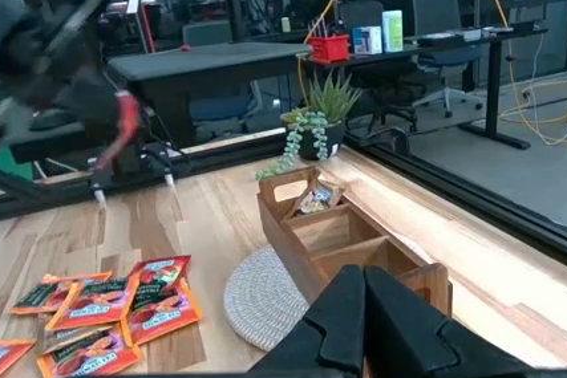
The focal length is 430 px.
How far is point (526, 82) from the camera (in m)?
4.379
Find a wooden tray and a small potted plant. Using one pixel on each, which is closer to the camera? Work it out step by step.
Wooden tray: pixel (323, 240), depth ≈ 41.6 cm
Small potted plant: pixel (314, 122), depth ≈ 69.3 cm
Comparison: 41.6 < 69.3
Answer: wooden tray
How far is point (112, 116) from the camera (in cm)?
37.4
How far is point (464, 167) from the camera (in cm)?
288.4
